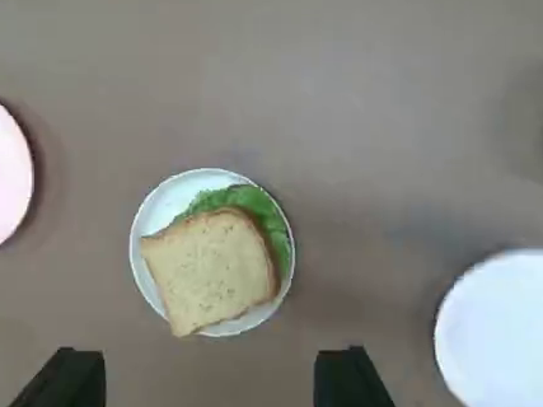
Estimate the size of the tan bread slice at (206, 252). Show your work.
Physical span ≈ 10.7 cm
Opposite edges: (192, 216), (232, 318)
Span in the image = √((232 − 192)² + (318 − 216)²) = 110 px
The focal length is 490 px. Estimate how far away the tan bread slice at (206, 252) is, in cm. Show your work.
Depth = focal length × physical span / span in the image = 490 × 10.7 / 110 = 47.7 cm
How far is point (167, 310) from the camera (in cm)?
51.3
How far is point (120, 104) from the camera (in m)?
0.556
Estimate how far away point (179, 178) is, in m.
0.533
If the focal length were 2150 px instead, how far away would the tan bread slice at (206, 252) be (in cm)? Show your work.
Depth = focal length × physical span / span in the image = 2150 × 10.7 / 110 = 209.1 cm
